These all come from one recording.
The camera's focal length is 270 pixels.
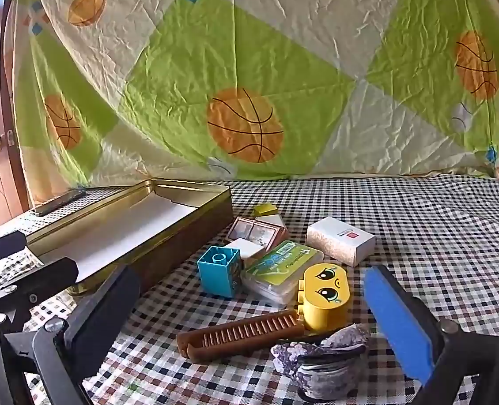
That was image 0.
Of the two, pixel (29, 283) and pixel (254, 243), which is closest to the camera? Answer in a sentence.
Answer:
Pixel (29, 283) sits closer.
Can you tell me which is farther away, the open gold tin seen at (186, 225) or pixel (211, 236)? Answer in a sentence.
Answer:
Pixel (211, 236) lies farther out.
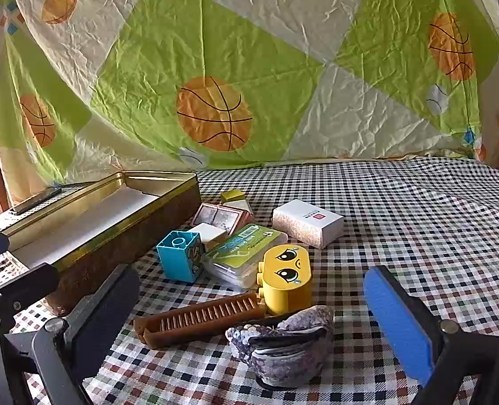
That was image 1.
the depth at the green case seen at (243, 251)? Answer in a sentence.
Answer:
That's 0.248 meters.
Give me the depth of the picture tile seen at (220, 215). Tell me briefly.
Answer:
0.317 meters or so.
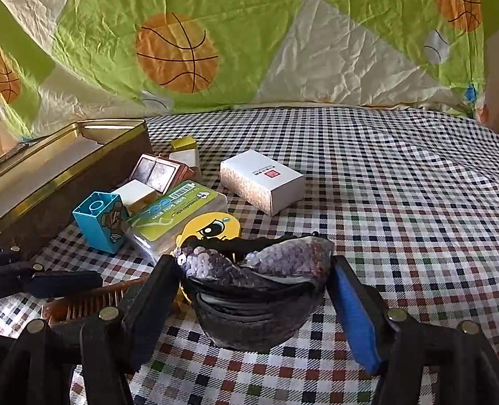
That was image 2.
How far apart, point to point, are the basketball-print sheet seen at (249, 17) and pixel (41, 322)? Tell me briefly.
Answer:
Looks like 0.468 meters.
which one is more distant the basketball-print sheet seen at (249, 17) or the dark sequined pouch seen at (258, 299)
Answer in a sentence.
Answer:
The basketball-print sheet lies farther out.
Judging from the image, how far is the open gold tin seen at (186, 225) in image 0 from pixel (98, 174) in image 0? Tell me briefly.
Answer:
Best guess: 0.464 meters.
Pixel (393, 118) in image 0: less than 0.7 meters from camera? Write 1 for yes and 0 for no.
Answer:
1
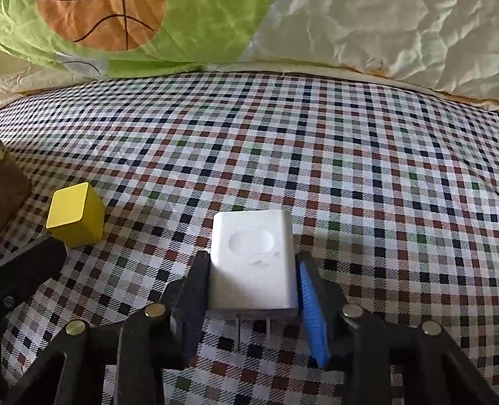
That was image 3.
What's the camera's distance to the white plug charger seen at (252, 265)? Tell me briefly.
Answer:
Roughly 0.108 meters from the viewpoint.
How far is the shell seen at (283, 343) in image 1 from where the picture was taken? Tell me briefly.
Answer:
Estimated at 0.139 meters.
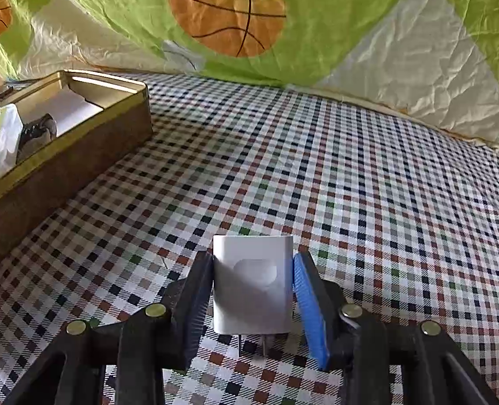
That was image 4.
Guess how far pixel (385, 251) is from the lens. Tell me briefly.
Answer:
Approximately 0.177 meters.
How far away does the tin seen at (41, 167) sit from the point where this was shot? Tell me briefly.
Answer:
Somewhere near 0.150 meters.
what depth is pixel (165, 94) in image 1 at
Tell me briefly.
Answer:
Estimated at 0.512 meters.
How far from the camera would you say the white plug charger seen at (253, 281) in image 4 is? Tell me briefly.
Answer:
Approximately 0.116 meters.
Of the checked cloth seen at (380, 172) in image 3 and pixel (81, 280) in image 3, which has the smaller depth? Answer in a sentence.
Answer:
The closer one is pixel (81, 280) in image 3.
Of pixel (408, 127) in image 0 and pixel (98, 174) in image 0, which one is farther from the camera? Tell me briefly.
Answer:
Pixel (98, 174) in image 0, by depth.
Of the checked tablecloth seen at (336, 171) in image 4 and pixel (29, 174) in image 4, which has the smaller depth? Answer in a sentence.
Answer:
Pretty sure it's pixel (29, 174) in image 4.
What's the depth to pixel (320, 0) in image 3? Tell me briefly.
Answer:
Approximately 0.166 meters.
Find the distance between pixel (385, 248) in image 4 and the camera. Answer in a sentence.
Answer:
I'd say 0.179 meters.
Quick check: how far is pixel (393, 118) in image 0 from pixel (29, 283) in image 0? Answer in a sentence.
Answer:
It's about 0.589 meters.
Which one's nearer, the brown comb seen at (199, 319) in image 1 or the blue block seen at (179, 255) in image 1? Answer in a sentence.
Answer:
The brown comb is closest.
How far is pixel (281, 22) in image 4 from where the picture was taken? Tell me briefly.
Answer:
Around 0.271 meters.
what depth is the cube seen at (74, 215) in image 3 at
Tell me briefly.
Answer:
0.128 meters, roughly.
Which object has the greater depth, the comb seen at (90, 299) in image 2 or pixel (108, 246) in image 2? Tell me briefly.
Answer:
Farther: pixel (108, 246) in image 2
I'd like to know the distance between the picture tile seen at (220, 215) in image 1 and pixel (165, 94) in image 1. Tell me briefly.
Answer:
About 0.337 meters apart.
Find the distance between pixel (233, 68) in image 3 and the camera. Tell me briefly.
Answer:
Maybe 0.237 meters.
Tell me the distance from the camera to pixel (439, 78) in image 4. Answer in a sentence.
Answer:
The depth is 0.269 meters.
